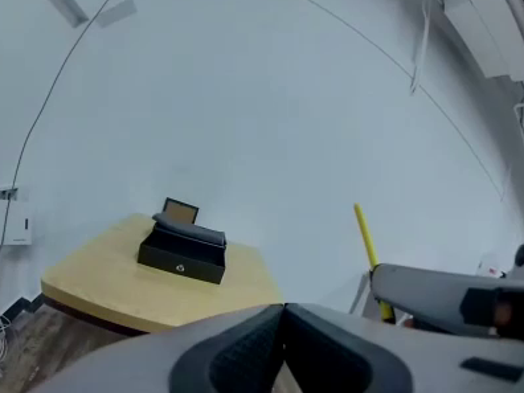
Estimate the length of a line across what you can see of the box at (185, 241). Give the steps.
Actual size ≈ 24.2 cm
Edge pixels: (152, 230), (224, 254)
Apparent size = √((224 − 152)² + (254 − 230)²) = 76 px
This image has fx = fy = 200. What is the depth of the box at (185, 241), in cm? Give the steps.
Depth = focal length × actual size / apparent size = 200 × 24.2 / 76 = 63.7 cm
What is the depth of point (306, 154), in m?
0.99
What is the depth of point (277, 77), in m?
0.89
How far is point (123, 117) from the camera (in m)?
0.70
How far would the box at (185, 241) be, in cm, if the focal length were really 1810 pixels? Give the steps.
Depth = focal length × actual size / apparent size = 1810 × 24.2 / 76 = 576.3 cm
